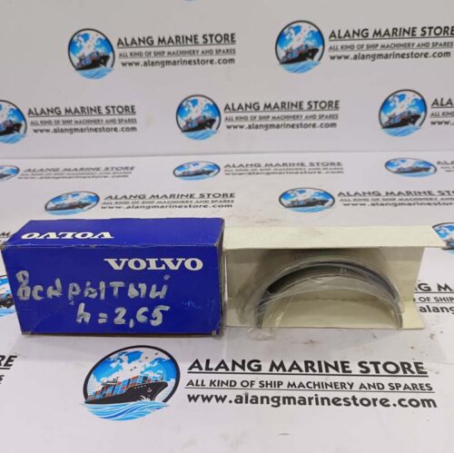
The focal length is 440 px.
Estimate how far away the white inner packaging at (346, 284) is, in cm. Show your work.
Edge pixels: (225, 247), (443, 247)
Physical span ≈ 16.6 cm
Span in the image = 443 - 225 = 218 px
Distance = focal length · physical span / span in the image = 440 · 16.6 / 218 = 33.5 cm
